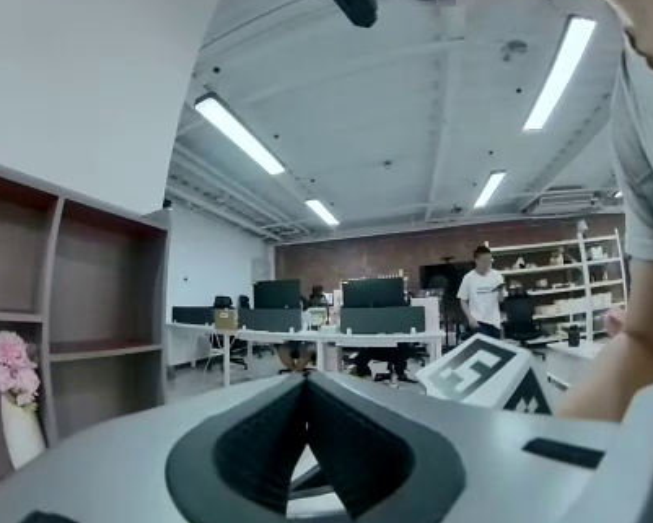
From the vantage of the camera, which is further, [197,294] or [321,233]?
[321,233]

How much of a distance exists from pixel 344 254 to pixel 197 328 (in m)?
3.064

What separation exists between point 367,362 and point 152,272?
2662 mm

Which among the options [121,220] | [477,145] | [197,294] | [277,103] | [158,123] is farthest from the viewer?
[197,294]

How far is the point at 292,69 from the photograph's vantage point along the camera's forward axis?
1.698m

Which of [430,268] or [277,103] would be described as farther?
[430,268]

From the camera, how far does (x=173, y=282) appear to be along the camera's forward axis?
326.6cm

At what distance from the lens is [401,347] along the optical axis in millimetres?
2708

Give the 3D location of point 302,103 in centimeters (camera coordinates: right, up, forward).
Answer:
(-21.3, 151.8, 210.5)

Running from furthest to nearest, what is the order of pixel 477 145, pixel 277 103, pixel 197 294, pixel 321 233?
pixel 321 233 → pixel 197 294 → pixel 477 145 → pixel 277 103

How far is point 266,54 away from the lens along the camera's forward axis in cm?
152.2

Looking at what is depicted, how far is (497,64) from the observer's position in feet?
5.123

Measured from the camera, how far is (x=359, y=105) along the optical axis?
7.129 ft

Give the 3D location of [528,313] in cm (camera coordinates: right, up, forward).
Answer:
(327.4, -83.8, 337.8)

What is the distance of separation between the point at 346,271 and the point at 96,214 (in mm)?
4595

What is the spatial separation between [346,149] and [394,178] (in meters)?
1.126

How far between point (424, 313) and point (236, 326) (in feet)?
6.780

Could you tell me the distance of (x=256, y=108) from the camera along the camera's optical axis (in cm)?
210.3

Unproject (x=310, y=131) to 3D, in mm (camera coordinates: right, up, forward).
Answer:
(-164, 1448, 2528)

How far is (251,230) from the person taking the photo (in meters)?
4.827

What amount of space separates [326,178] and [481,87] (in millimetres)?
2307

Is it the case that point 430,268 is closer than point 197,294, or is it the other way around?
point 197,294

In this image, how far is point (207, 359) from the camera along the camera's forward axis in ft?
11.865
